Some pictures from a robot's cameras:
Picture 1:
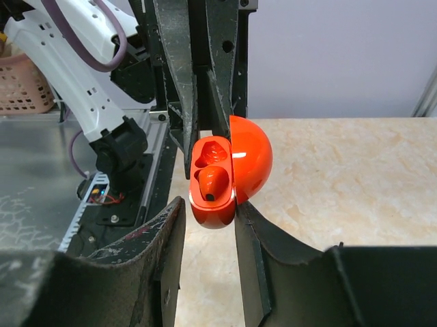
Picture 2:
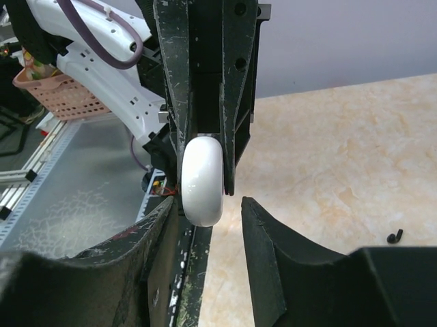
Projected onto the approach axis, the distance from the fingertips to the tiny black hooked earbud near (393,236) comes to 9.4 cm.
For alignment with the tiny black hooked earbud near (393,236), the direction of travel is right.
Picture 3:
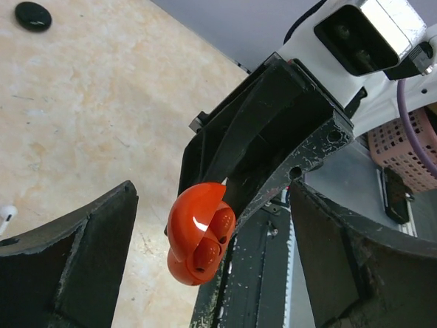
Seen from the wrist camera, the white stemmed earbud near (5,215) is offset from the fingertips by 22.6 cm left.
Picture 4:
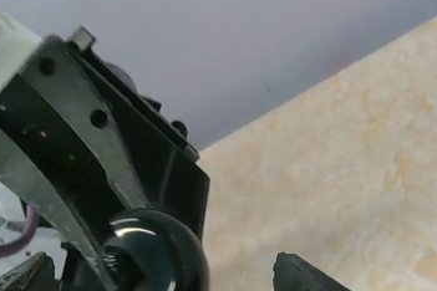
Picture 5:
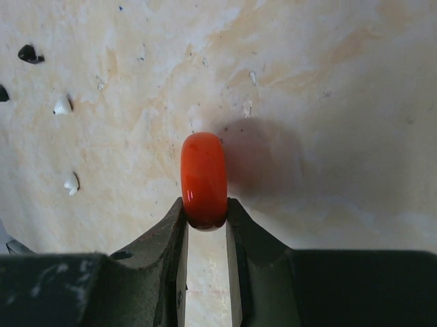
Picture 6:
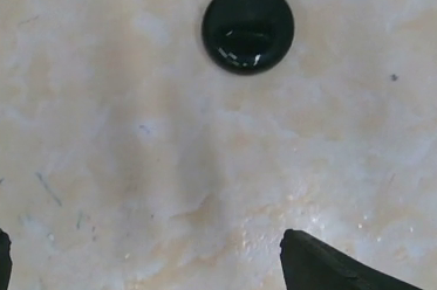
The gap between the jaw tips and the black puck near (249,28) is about 14.1 cm.
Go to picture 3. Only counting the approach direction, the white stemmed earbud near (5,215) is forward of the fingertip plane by 6.2 cm.
